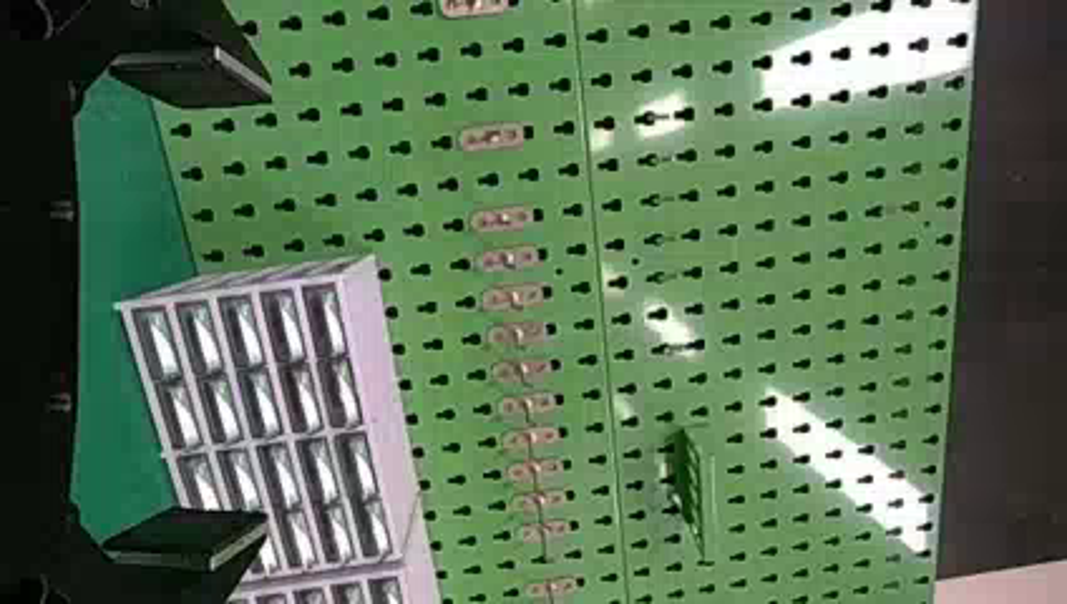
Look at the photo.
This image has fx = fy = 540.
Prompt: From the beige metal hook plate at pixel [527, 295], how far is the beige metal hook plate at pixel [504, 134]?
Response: 19.9 centimetres.

